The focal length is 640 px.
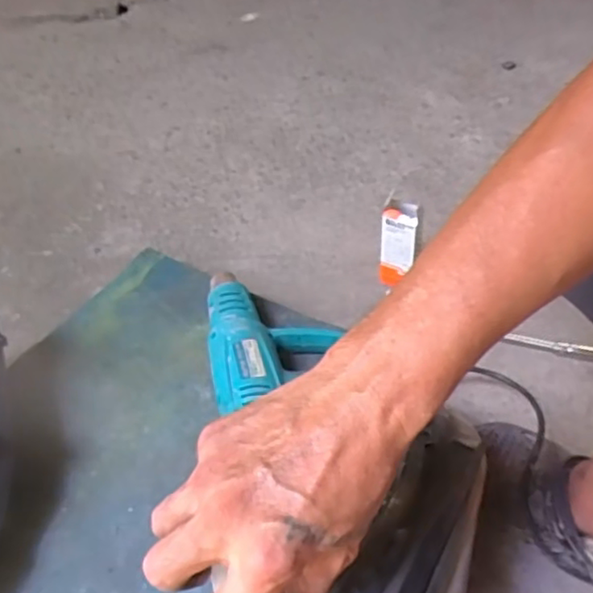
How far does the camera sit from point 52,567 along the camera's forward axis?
2.008 ft

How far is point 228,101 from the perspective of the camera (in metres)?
1.207

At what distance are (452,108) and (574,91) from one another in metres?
0.887

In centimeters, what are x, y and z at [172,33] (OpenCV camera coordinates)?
(-27.2, -57.4, 138.9)

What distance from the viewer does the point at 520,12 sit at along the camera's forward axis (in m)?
1.335

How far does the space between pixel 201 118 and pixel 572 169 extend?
0.970m

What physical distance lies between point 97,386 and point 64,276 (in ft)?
0.847

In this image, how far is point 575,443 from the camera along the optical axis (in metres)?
0.701

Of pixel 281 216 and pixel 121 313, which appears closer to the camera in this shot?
pixel 121 313

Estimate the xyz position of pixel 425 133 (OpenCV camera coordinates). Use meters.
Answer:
(0.221, -0.281, 1.109)

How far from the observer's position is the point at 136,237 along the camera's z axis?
988 mm

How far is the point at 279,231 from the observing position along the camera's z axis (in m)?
0.983

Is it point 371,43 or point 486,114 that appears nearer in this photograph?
point 486,114

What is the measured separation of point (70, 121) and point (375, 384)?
1079 mm

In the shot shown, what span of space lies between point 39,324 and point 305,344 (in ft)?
1.295

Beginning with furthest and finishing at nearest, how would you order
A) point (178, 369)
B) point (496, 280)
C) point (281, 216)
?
point (281, 216)
point (178, 369)
point (496, 280)

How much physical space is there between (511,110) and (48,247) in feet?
2.702

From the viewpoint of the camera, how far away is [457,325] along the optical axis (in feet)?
0.969

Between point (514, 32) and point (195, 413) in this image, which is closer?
point (195, 413)

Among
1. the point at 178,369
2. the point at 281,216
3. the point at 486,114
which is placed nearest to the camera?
the point at 178,369

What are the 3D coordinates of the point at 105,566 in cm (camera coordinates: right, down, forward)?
(-18.4, 25.8, 60.9)

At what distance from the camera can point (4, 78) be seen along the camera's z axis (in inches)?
51.78

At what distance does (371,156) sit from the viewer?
1065 millimetres
